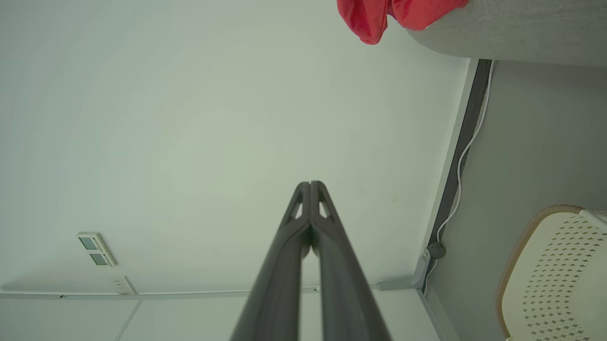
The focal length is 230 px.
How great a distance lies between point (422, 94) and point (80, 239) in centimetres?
113.6

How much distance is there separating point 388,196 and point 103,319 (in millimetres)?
1119

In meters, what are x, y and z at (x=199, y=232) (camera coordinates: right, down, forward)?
(-0.335, 0.203, 0.749)

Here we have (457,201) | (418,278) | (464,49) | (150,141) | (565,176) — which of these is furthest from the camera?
(418,278)

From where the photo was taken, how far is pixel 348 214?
73.5cm

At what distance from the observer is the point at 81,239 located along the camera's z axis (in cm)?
75.6

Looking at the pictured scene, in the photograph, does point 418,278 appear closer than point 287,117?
No

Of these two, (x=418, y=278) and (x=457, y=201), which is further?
(x=418, y=278)

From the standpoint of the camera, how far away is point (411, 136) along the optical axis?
0.623m

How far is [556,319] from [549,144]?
30.8 cm

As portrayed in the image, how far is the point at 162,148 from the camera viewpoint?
2.004ft

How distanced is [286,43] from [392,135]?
0.346 m

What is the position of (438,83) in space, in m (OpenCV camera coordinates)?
(0.325, -0.207, 0.560)

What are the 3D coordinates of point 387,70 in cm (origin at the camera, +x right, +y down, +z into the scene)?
(19.3, -23.0, 54.1)

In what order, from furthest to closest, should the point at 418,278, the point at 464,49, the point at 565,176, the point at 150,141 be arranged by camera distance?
the point at 418,278 > the point at 150,141 > the point at 565,176 > the point at 464,49

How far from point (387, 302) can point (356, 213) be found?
357mm

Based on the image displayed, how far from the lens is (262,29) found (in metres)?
0.491

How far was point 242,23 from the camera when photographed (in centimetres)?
48.3

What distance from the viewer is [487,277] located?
1.924 ft

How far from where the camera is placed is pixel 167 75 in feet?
1.733

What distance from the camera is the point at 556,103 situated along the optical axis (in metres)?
0.400

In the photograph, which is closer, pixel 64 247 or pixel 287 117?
pixel 287 117

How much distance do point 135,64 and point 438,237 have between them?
38.73 inches
